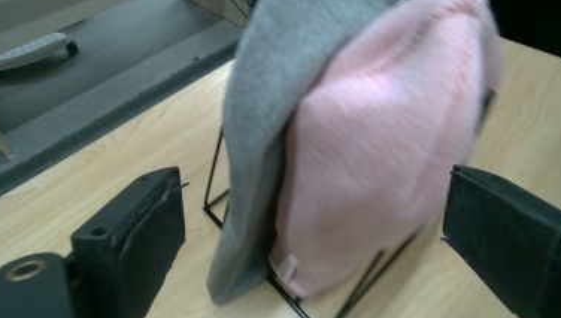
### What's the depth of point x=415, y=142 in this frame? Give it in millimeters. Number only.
135

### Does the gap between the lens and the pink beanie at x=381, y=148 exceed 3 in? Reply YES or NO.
YES

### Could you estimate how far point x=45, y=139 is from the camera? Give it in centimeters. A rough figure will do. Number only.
121

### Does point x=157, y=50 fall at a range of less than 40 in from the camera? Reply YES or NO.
NO

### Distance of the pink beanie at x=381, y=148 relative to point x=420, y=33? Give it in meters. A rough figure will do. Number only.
0.05

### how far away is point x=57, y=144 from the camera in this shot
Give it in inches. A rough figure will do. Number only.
47

